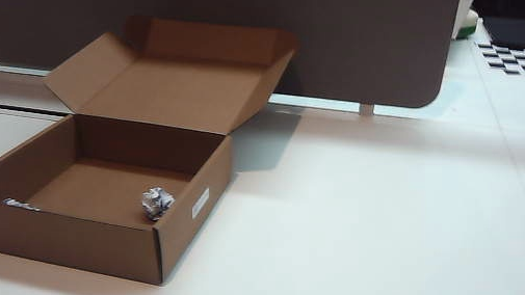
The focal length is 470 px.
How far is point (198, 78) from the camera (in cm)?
65.3
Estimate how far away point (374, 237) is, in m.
0.486
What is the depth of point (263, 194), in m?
0.545
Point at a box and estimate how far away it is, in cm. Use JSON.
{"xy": [79, 234], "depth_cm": 40.6}
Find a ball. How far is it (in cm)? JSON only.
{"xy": [156, 203], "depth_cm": 48.7}
